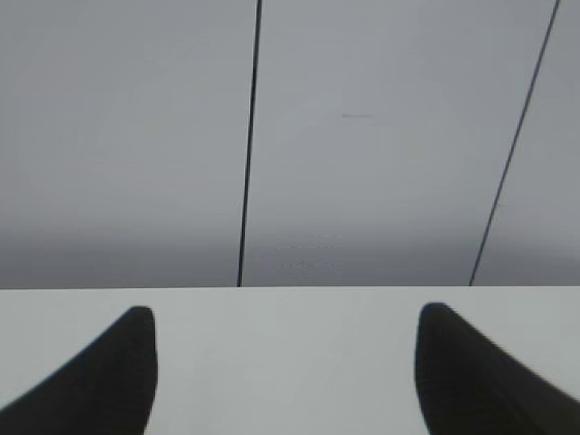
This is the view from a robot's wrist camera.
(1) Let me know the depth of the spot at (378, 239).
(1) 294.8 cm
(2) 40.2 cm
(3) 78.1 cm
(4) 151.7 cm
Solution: (3)
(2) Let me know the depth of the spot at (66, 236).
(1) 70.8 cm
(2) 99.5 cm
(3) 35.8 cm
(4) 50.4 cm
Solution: (1)
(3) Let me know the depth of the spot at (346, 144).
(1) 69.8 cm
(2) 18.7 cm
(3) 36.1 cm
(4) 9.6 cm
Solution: (1)
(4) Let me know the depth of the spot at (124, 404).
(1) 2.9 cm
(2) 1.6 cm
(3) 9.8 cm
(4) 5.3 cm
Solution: (3)
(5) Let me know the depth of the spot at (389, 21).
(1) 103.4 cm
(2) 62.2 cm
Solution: (2)
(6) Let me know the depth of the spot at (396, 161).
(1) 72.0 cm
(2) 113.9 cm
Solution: (1)
